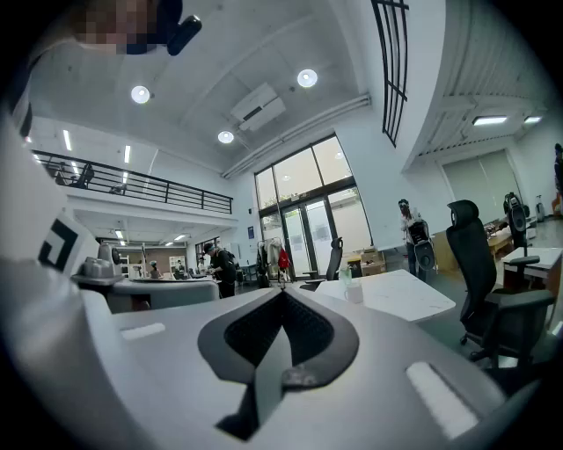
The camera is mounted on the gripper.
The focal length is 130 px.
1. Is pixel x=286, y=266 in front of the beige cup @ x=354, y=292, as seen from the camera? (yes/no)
no
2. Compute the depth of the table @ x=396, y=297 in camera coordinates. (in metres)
0.50
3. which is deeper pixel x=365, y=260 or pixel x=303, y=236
pixel x=303, y=236
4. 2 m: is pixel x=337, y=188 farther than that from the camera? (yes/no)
yes
